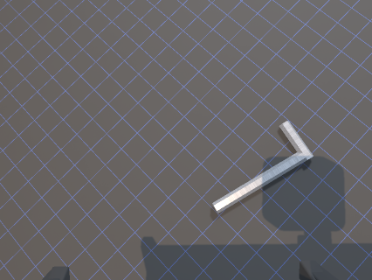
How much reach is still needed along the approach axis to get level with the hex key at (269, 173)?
approx. 0.112 metres
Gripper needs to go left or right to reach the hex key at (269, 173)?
right
